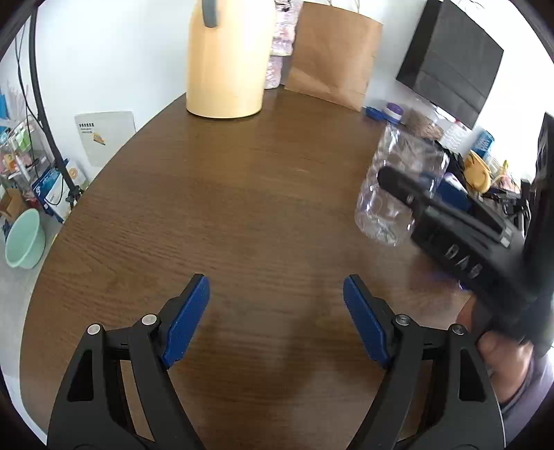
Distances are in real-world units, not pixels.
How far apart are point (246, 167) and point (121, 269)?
0.18m

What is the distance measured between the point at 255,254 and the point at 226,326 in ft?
0.22

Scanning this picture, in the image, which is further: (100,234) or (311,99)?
(311,99)

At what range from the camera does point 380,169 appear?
141 millimetres

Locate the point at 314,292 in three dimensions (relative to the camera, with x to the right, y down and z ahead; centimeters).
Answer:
(3.3, 6.0, 16.8)

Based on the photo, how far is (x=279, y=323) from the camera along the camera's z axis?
148 millimetres

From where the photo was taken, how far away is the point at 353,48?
1.165 feet

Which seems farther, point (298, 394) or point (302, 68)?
point (302, 68)

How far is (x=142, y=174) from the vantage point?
21.2 centimetres

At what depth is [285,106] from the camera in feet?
1.29

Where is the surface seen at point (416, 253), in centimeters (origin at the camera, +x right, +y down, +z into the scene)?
(17.0, 4.0, 21.4)

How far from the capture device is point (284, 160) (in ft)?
0.88

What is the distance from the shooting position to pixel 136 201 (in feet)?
0.62

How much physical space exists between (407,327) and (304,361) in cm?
9.5

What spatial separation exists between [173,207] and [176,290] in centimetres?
8.4

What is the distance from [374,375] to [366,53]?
0.60 metres

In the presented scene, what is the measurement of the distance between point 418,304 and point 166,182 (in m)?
0.30

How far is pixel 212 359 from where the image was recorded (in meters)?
0.12

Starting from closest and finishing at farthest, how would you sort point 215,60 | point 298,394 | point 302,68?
point 298,394
point 215,60
point 302,68

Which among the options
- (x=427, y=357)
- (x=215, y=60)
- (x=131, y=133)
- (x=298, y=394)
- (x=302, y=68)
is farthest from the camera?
(x=131, y=133)

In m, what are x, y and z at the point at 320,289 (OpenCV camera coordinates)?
(0.038, 0.058, 0.170)

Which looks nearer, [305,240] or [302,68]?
[305,240]

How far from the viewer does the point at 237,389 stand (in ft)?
0.36
